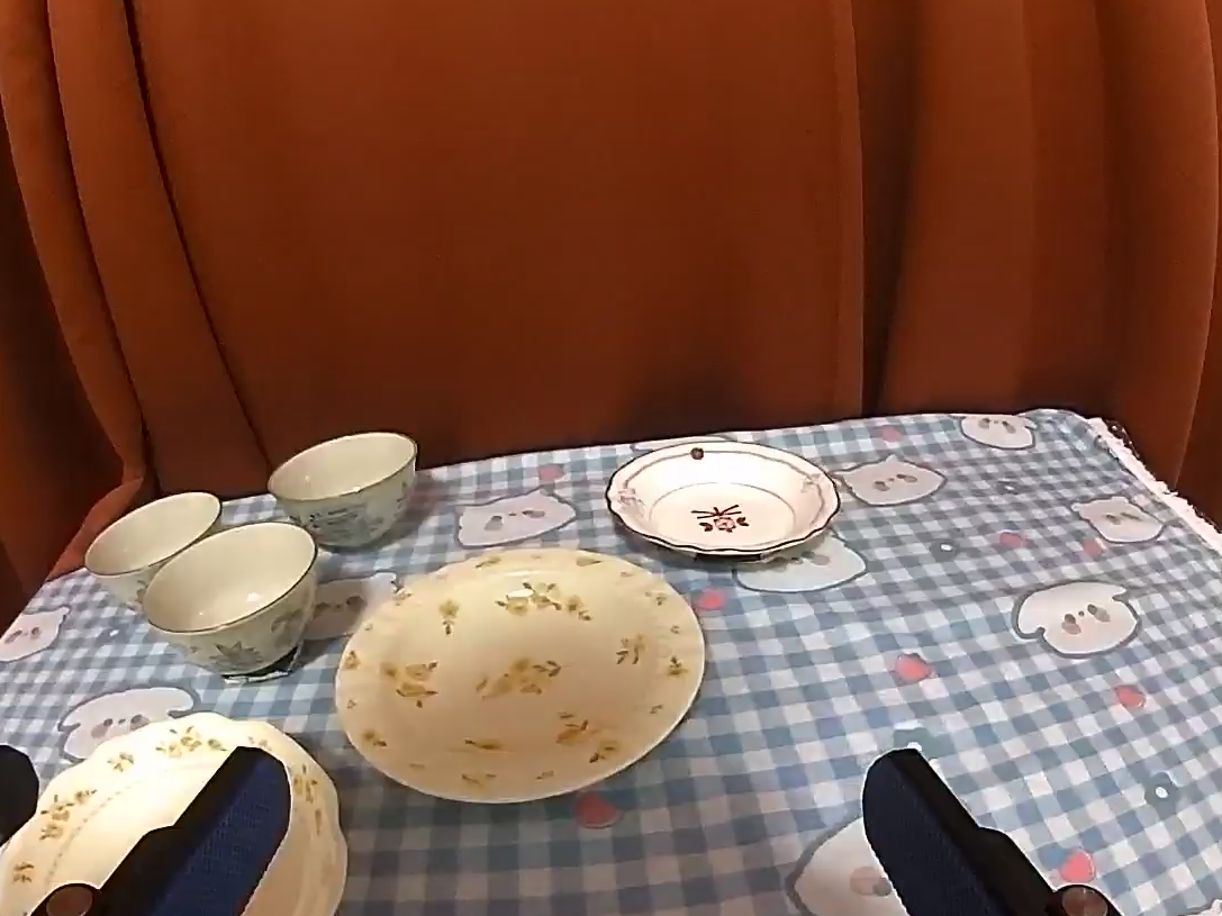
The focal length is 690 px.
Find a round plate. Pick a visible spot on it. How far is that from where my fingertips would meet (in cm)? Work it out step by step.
Where the fingertips would meet: at (580, 749), depth ≈ 12.9 cm
Round plate: at (526, 672), depth ≈ 40.5 cm
Forward = object depth - fingertip depth = 40.5 - 12.9 = 27.6 cm
Right of the fingertips ≈ -3.0 cm
Down from the fingertips ≈ 3.1 cm
Straight-line distance = sqrt(forward^2 + right^2 + down^2) = sqrt(27.6^2 + (-3.0)^2 + 3.1^2) = 27.9 cm
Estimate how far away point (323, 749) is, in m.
0.372
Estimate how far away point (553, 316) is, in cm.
59.4
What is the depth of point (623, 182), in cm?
52.3
